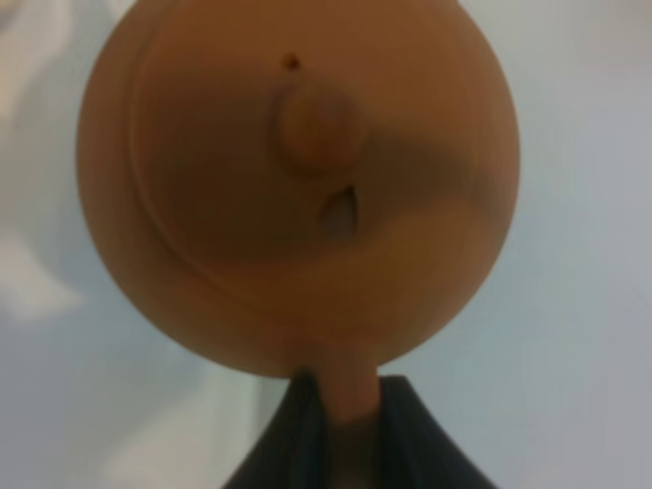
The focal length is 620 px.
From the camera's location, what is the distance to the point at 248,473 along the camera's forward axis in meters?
0.083

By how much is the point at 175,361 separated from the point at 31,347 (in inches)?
2.98

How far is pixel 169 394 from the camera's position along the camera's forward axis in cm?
26.8

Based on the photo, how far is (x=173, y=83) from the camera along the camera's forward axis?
137 mm

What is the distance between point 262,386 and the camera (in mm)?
341

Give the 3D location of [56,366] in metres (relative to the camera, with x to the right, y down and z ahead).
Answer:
(-0.092, 0.041, 0.212)

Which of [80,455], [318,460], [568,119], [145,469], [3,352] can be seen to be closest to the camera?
[318,460]

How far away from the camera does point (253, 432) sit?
1.102 feet

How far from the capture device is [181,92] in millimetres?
137

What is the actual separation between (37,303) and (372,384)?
139 millimetres

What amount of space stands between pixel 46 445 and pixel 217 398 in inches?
3.91

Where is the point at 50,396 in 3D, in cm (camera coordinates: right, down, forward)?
(-9.3, 5.1, 21.1)

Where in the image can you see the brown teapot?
(297, 183)

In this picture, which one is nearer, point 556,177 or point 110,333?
point 110,333

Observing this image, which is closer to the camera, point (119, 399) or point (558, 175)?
point (119, 399)

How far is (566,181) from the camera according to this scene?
315mm

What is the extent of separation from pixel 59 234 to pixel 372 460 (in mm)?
147

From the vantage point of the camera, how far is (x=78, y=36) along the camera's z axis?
20.5 centimetres
